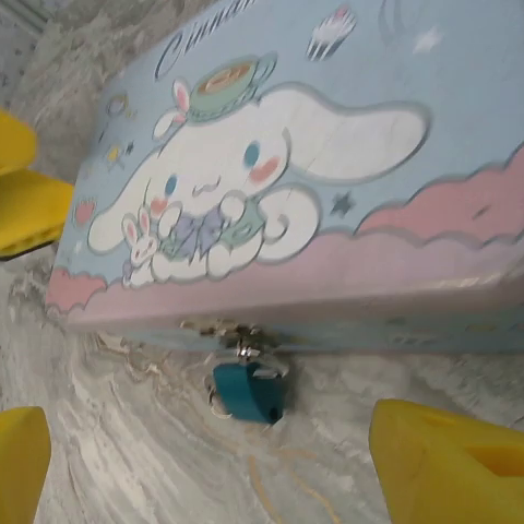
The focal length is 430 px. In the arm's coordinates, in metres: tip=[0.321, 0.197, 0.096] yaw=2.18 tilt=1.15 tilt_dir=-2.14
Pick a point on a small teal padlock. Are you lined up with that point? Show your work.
Small teal padlock: at (250, 393)
Spot straight below the gripper: (366, 457)
Error right in the picture ≈ -0.028 m
Error up in the picture ≈ 0.022 m
Picture right, in the arm's axes = (cos(yaw), sin(yaw)) = (cos(2.18), sin(2.18)) = (-0.572, 0.820)
Picture up, in the arm's axes = (-sin(yaw), cos(yaw)) = (-0.820, -0.572)
Move = error right · picture right + error up · picture up = -0.028 · (-0.572, 0.820) + 0.022 · (-0.820, -0.572) = (-0.002, -0.036) m
Goal = tip + move = (0.321, 0.197) + (-0.002, -0.036) = (0.319, 0.161) m
Length of the move = √((-0.002)² + (-0.036)²) = 0.036 m
Lined up (within 0.02 m)? 0.036 ≥ 0.02, so no
